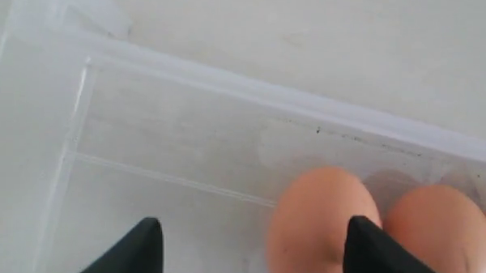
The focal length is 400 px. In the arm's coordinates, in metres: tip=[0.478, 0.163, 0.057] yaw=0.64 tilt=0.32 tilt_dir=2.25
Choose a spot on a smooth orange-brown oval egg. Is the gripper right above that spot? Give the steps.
Smooth orange-brown oval egg: pixel (316, 208)
Spot straight below the gripper: (255, 205)
Error right in the image ≈ 0.020 m
Error up in the image ≈ 0.008 m
Image right, in the arm's axes = (cos(yaw), sin(yaw)) = (cos(0.64), sin(0.64)) = (0.802, 0.597)
Image up, in the arm's axes = (-sin(yaw), cos(yaw)) = (-0.597, 0.802)
Move = error right × image right + error up × image up = 0.020 × (0.802, 0.597) + 0.008 × (-0.597, 0.802) = (0.011, 0.018) m
New position = tip + move = (0.478, 0.163) + (0.011, 0.018) = (0.489, 0.181) m
Length of the move = √(0.011² + 0.018²) = 0.021 m
Lined up (within 0.02 m)? 0.021 ≥ 0.02, so no
